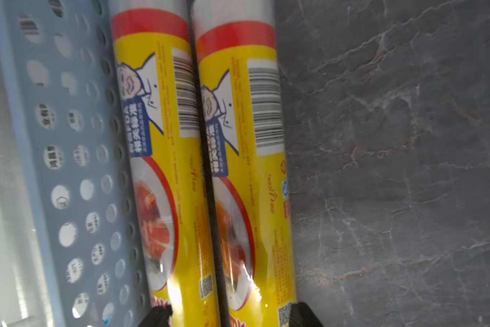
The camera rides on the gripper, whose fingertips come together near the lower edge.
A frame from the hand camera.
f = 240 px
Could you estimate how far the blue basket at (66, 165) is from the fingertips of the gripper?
roughly 0.089 m
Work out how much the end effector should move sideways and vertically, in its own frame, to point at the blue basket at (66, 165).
left 0.066 m, up 0.052 m
